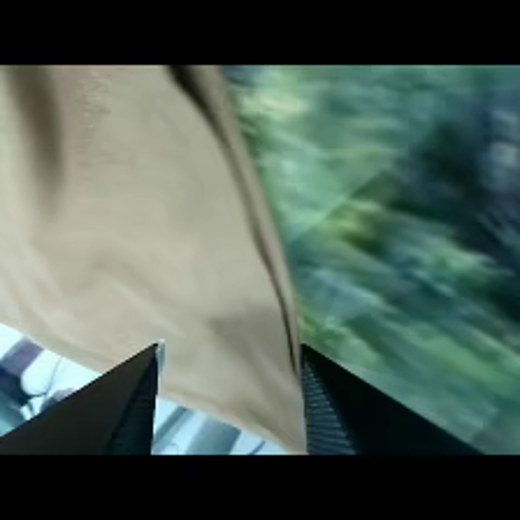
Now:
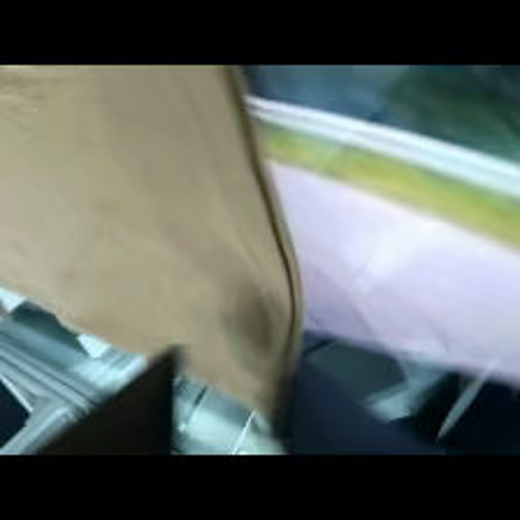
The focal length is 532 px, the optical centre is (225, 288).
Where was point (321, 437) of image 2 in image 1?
on the gripper
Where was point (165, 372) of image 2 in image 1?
on the gripper
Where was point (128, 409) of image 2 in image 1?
on the gripper
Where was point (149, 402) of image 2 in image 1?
on the gripper
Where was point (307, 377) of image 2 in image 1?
on the gripper
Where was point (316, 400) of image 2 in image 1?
on the gripper
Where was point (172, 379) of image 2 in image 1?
on the gripper
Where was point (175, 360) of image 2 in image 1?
on the gripper
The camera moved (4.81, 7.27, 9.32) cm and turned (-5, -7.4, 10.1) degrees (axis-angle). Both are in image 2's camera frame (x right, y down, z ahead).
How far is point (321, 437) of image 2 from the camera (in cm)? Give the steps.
Match in image 1: it moves with the camera, so can't triangulate
Depth by eye ≈ 13.6 cm
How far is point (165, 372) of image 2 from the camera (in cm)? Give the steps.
Match in image 1: it moves with the camera, so can't triangulate
Depth by eye ≈ 16.6 cm
